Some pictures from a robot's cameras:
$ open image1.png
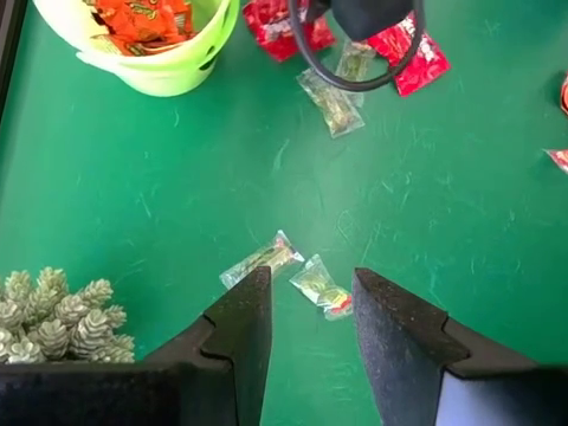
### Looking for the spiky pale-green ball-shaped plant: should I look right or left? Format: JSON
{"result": "left"}

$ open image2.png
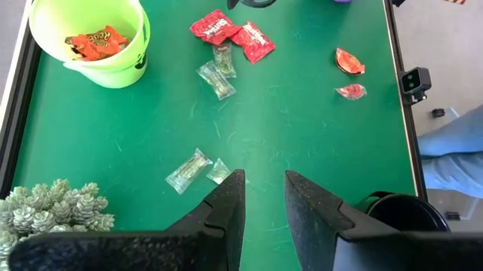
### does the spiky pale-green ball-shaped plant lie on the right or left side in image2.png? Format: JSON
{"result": "left"}

